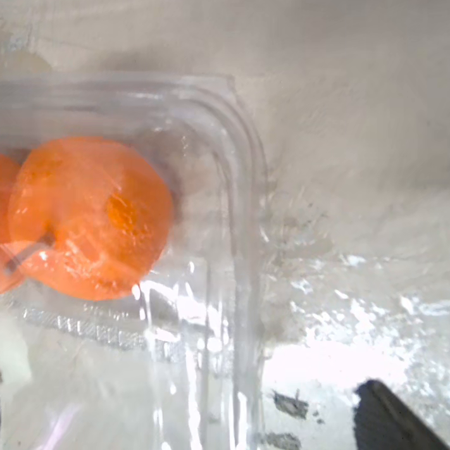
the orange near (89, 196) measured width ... 59 mm.
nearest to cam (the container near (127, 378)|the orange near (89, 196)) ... The orange.
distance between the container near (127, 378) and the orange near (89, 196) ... 100 mm.
